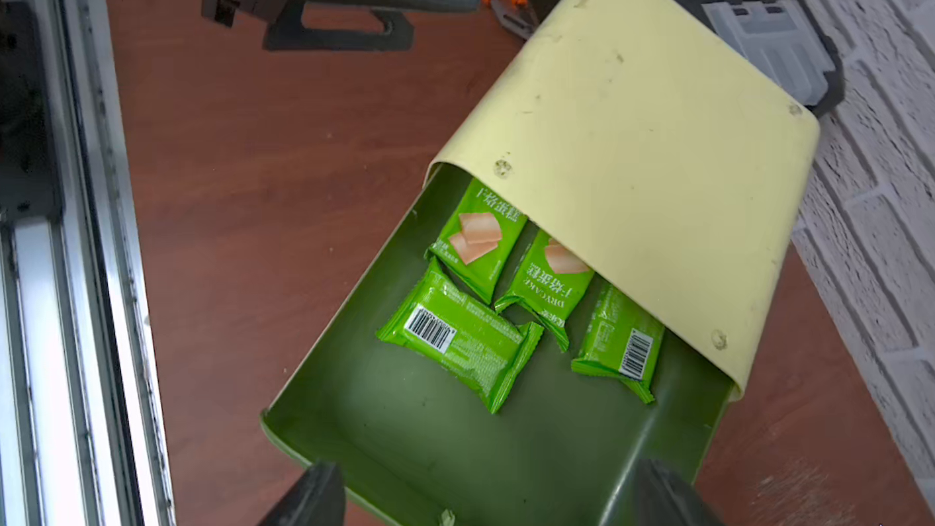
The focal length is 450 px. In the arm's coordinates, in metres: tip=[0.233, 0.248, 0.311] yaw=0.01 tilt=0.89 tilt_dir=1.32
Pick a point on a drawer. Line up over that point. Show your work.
Drawer: pixel (497, 491)
Where the gripper would land: (401, 451)
Gap right in the picture ≈ 0.054 m
Gap up in the picture ≈ -0.020 m
Picture right, in the arm's axes = (cos(yaw), sin(yaw)) = (cos(0.01), sin(0.01)) = (1.000, 0.010)
Picture up, in the arm's axes = (-sin(yaw), cos(yaw)) = (-0.010, 1.000)
Move = gap right * picture right + gap up * picture up = 0.054 * (1.000, 0.010) + (-0.020) * (-0.010, 1.000) = (0.054, -0.019) m
New position = tip + move = (0.233, 0.248) + (0.054, -0.019) = (0.287, 0.229) m
Length of the move = sqrt(0.054^2 + (-0.019)^2) = 0.057 m
Lined up before the move (within 0.02 m)? 0.057 >= 0.02, so no
